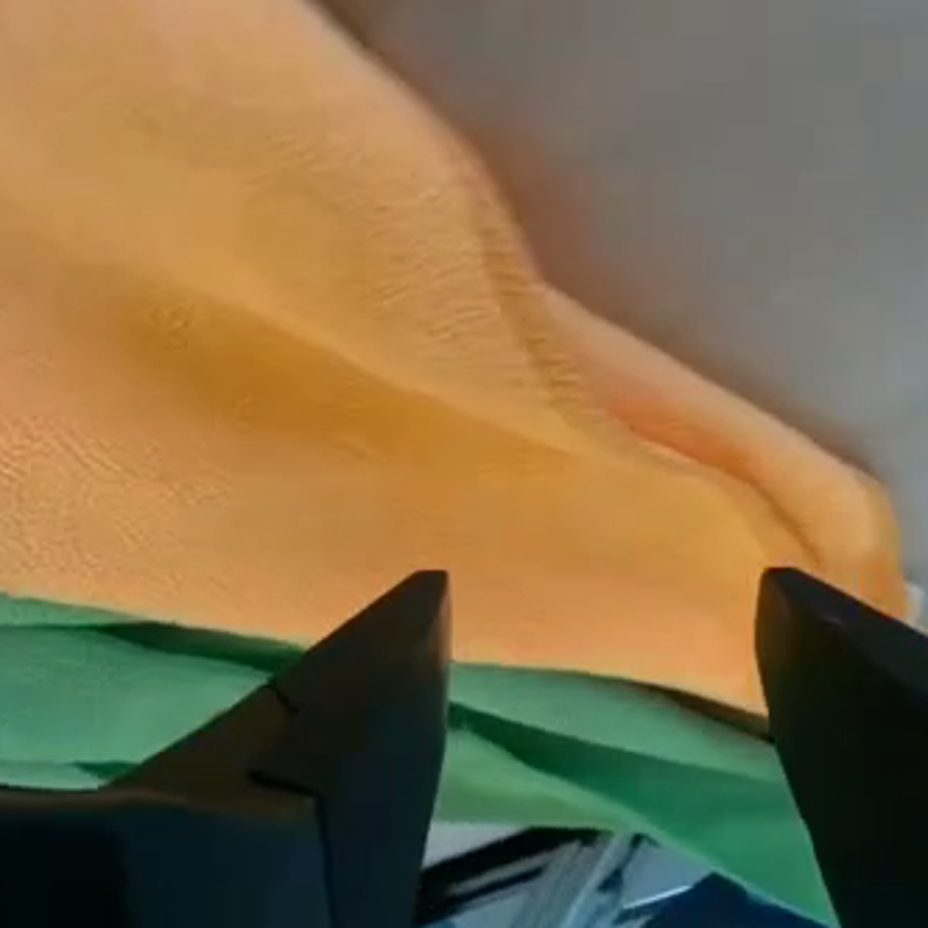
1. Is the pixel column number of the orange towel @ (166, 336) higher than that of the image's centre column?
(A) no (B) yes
A
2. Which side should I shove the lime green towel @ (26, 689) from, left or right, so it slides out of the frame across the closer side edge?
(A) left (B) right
B
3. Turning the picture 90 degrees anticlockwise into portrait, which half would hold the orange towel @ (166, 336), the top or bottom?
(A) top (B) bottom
B
